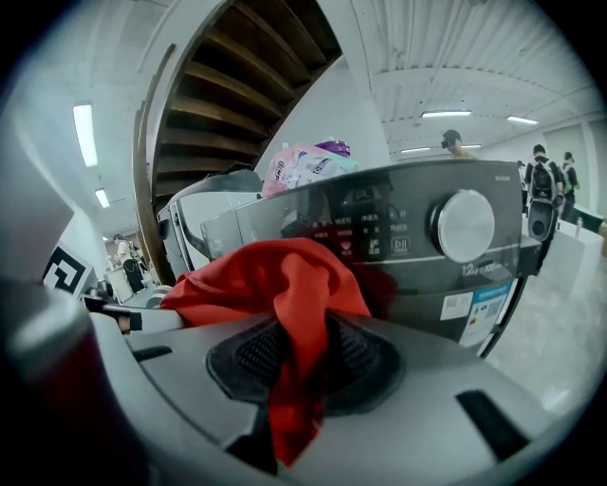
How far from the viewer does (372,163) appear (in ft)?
4.45

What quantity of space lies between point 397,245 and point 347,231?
0.05m

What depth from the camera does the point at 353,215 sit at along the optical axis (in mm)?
141

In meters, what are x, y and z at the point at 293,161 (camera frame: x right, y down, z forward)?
(-0.040, -0.221, 0.371)

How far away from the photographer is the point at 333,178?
14.2 cm

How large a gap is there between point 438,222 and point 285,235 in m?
0.17

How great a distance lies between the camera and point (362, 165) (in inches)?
54.80

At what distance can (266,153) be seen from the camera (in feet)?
5.35

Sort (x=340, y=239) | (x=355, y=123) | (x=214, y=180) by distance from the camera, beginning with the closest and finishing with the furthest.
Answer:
(x=340, y=239) < (x=214, y=180) < (x=355, y=123)

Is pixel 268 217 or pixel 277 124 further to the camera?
pixel 277 124

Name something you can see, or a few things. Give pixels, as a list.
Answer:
- red cloth (295, 343)
- round knob (462, 225)

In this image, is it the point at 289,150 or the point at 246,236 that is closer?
the point at 246,236

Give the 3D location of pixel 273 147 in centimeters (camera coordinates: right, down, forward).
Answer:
(-42.7, -116.0, 157.8)

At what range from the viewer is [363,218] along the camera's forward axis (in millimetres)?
137

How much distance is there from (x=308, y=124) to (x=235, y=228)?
1736mm

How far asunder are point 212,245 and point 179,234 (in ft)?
1.59

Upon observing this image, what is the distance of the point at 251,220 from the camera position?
202 millimetres

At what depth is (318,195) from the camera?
15.1 cm
